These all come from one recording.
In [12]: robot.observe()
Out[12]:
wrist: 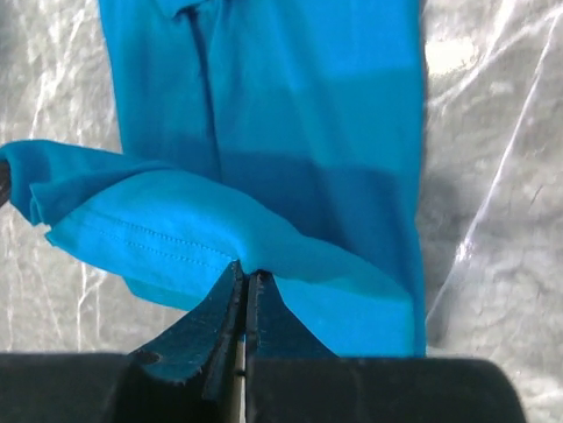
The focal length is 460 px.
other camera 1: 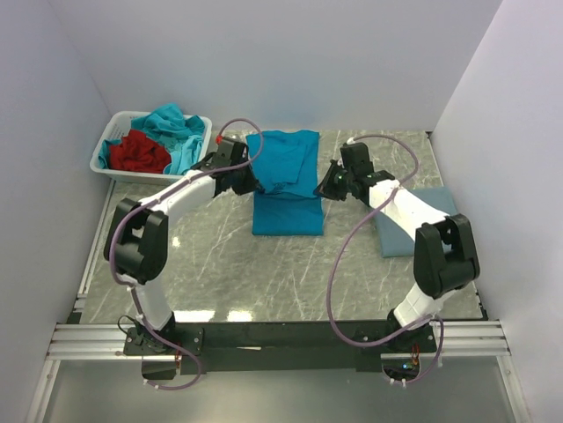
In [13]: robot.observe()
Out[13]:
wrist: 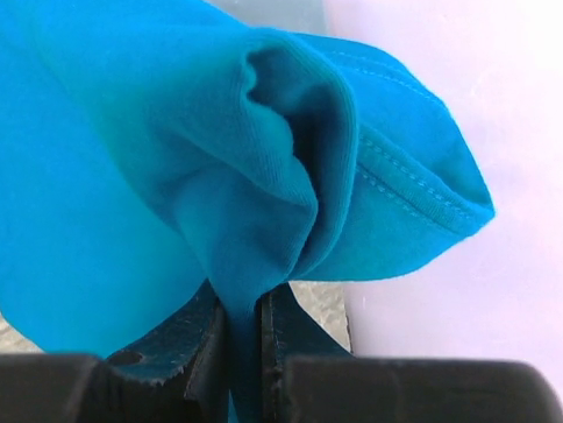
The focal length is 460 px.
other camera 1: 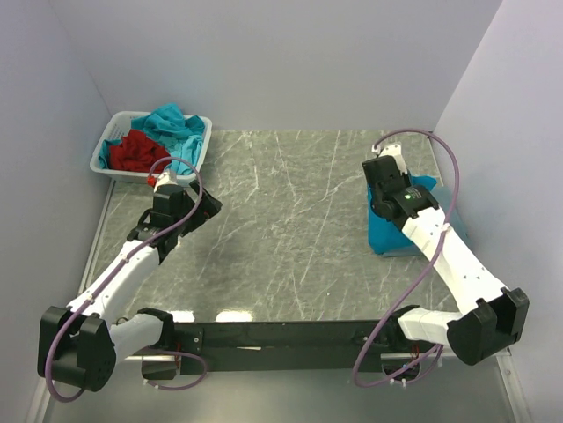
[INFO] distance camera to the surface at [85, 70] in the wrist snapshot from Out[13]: 12.8 cm.
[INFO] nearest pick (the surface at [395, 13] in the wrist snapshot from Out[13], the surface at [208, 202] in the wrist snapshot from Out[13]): The surface at [208, 202] in the wrist snapshot from Out[13].
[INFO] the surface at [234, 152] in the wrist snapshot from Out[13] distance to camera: 10.5 cm.
